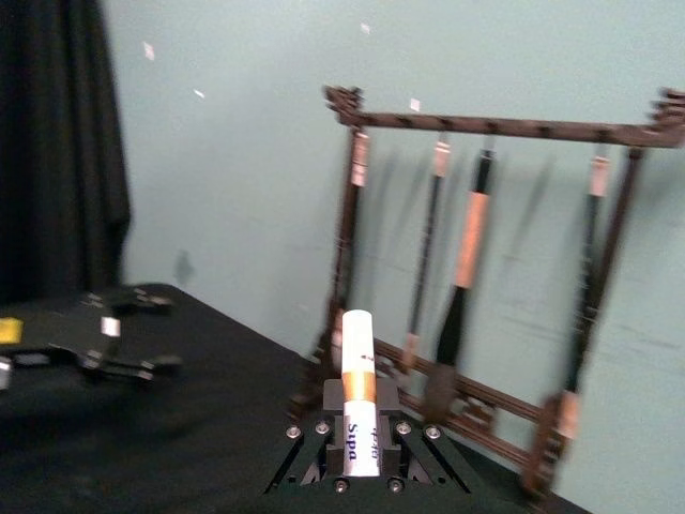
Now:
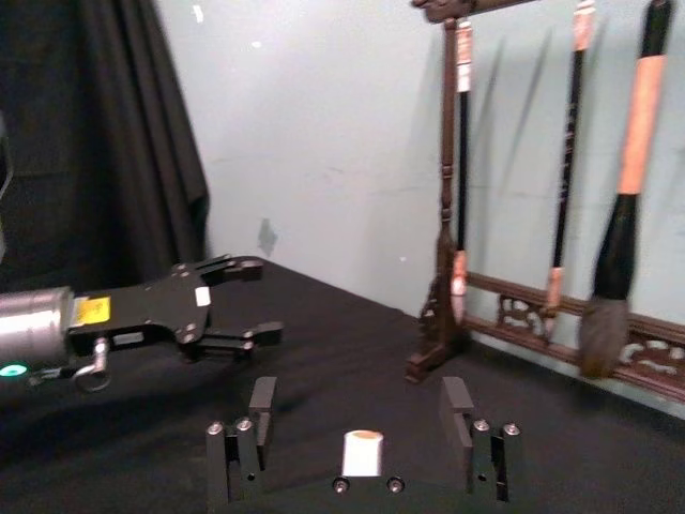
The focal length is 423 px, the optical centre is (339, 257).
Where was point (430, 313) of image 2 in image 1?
[316, 359]
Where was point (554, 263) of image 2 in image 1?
[411, 331]
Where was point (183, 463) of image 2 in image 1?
[66, 481]
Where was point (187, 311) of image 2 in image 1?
[95, 339]
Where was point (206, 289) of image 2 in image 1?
[115, 321]
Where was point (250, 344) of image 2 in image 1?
[151, 375]
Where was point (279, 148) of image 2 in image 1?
[207, 189]
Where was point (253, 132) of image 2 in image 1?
[184, 170]
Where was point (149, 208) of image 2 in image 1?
[65, 223]
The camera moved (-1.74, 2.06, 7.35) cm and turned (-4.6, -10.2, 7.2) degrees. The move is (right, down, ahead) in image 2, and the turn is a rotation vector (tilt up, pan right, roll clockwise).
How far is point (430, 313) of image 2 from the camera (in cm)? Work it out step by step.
In image 1: (316, 359)
Lens distortion: small
Corrected for the turn = (316, 359) rotated by (4.6, 10.2, -7.2) degrees = (402, 322)
Disparity in x = 402 - 430 = -28 px
Pixels from centre = 402 - 339 = 63 px
Depth = (focal length * move right - pixels from centre * move ahead) / disparity = (423 * (-1.74) - 63 * 7.35) / (-28) = (-736.02 - 463.05) / (-28) = -1199.07 / (-28) = 42.8 cm
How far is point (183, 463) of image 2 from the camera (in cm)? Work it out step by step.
In image 1: (66, 481)
Lens distortion: small
Corrected for the turn = (66, 481) rotated by (4.6, 10.2, -7.2) degrees = (194, 447)
Disparity in y = 447 - 463 = -16 px
Pixels from centre = 447 - 257 = 190 px
Depth = (focal length * move down - pixels from centre * move ahead) / disparity = (423 * 2.06 - 190 * 7.35) / (-16) = (871.38 - 1396.5) / (-16) = -525.12 / (-16) = 32.8 cm
